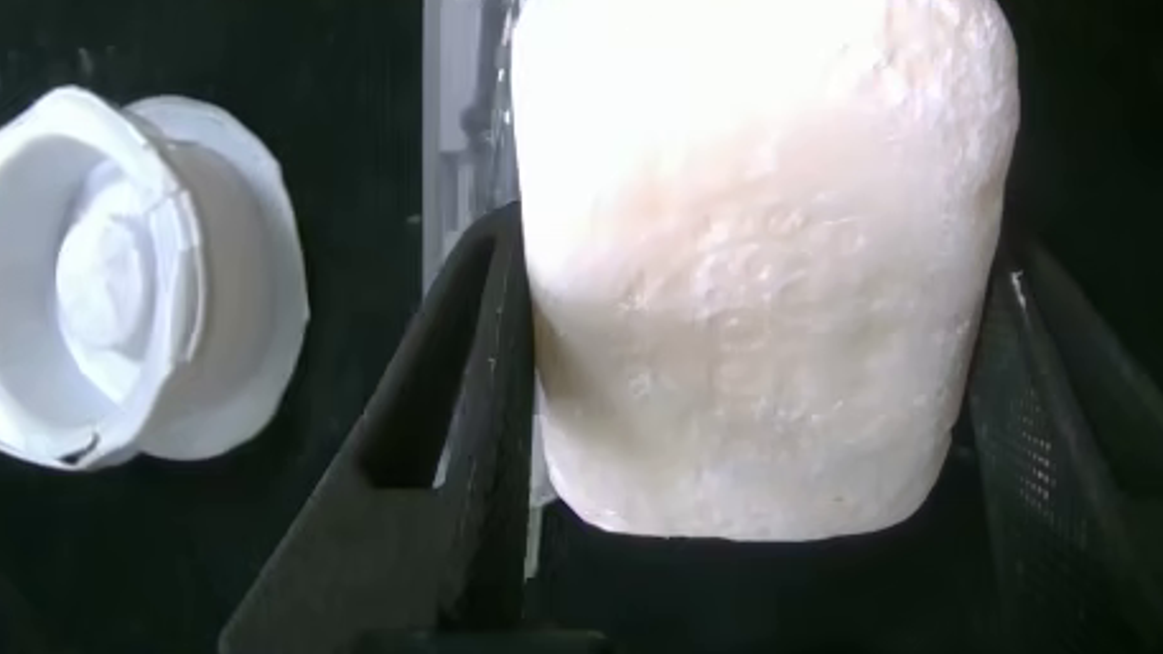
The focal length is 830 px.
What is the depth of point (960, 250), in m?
0.106
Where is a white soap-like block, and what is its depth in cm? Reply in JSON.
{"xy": [767, 92], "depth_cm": 9.8}
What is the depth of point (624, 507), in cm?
13.1
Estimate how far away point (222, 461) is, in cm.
23.7
